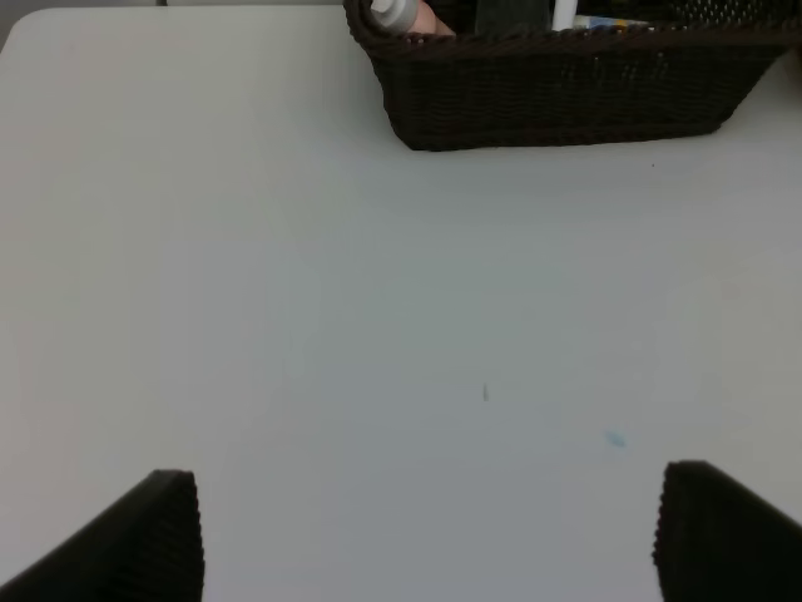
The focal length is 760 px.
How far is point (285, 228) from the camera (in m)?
0.497
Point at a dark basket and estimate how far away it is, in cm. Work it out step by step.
Pixel: (564, 94)
Edges: (376, 75), (762, 75)
Size in pixels = 762 - 376 = 386 px
True size: about 22.9 cm
Depth = focal length * true size / size in pixels = 760 * 22.9 / 386 = 45.1 cm
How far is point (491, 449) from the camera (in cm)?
40.5
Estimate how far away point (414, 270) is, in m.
0.477
